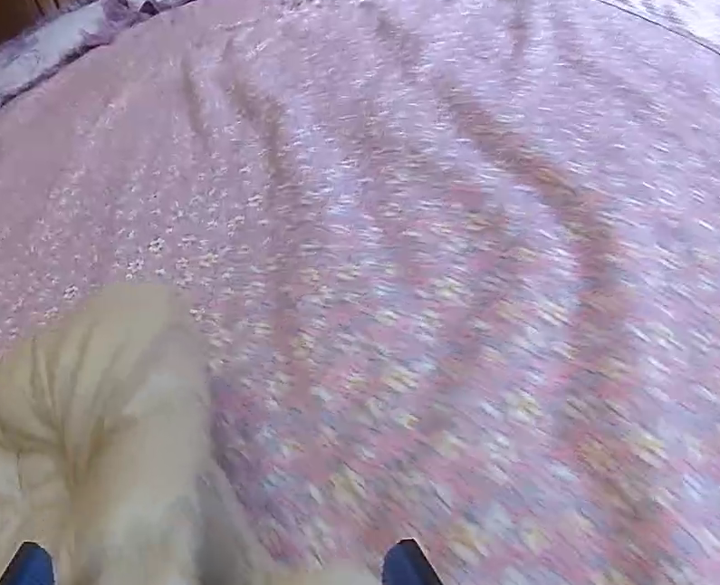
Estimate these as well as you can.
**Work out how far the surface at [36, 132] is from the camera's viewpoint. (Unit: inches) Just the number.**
27.6

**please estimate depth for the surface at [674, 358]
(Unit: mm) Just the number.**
201

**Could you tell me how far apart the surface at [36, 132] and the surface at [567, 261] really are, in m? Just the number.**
0.746

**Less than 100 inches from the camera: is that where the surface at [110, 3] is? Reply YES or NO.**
YES

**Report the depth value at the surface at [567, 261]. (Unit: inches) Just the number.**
9.9

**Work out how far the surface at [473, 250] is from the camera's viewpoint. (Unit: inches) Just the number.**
10.7

